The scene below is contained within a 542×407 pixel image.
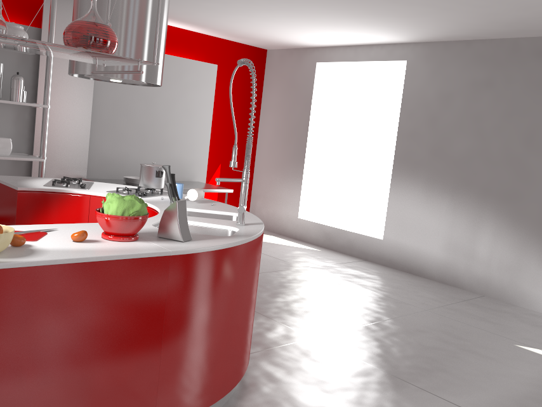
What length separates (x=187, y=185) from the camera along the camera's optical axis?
21.7 feet

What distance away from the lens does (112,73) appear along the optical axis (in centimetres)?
234

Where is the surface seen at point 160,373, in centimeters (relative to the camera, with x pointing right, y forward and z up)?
(-47, 239, -72)

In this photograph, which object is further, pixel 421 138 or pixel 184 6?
pixel 421 138

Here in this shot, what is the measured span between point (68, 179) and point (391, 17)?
326 centimetres

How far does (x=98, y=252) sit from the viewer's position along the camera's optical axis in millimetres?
2152

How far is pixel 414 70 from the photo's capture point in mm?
6389

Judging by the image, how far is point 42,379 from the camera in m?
2.03

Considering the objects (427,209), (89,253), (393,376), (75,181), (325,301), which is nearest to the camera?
(89,253)

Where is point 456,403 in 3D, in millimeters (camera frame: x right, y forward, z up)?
(1052, 3256, -1136)

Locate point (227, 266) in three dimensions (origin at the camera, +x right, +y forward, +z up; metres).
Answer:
(-0.20, 2.62, -0.29)

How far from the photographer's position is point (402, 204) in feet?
21.4

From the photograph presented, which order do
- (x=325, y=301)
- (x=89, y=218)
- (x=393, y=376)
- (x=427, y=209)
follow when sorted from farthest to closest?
(x=427, y=209)
(x=325, y=301)
(x=89, y=218)
(x=393, y=376)

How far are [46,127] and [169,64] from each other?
183 centimetres

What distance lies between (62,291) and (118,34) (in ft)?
7.01

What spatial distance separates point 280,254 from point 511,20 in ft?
11.3

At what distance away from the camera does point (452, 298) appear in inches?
219

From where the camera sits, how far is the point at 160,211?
330 cm

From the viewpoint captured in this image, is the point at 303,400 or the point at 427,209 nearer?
the point at 303,400

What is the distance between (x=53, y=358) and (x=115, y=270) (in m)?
0.38

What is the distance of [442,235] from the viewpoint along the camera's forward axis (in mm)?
6158

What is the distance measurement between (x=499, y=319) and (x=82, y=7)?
422cm
